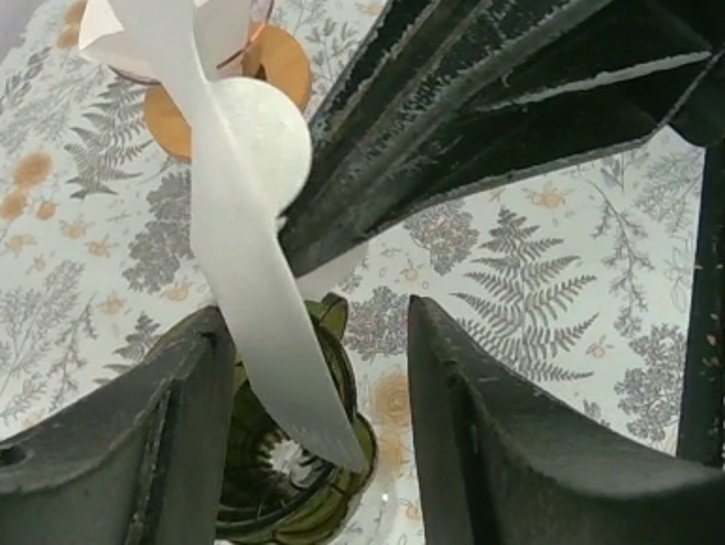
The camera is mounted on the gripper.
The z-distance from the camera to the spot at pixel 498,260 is 0.556 meters.
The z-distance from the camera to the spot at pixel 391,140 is 0.108 meters.
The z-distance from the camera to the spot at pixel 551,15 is 0.096 meters.
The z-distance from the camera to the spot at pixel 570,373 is 0.509 meters.
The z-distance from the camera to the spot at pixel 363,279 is 0.571 meters.
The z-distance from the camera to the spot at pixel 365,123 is 0.110 meters.
